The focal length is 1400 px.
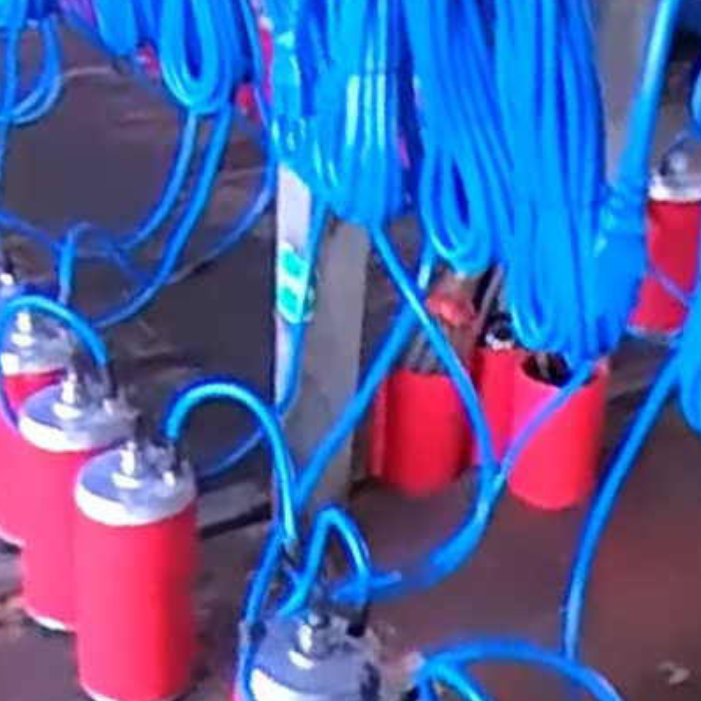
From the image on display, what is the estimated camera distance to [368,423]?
1192mm

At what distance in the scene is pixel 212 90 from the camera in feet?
3.459

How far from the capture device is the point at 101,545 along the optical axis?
1.040 metres

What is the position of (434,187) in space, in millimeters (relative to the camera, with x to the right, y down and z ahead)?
(50, -98, 842)

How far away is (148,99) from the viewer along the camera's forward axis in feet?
7.038

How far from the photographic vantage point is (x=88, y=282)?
1.216m

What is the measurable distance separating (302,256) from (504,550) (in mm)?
303

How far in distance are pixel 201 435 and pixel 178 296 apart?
0.324 m

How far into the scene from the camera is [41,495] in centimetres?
112.0

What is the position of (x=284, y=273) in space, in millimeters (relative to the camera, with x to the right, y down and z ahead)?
(-50, -58, 1082)

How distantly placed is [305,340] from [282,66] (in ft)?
1.210

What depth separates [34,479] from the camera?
3.766ft

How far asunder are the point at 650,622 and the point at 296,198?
40.7 cm

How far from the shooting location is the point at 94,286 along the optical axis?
48.14 inches

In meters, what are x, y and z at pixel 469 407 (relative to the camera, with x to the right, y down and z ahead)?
(0.100, 0.048, 1.169)

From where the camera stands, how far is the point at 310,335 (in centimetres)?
107.5
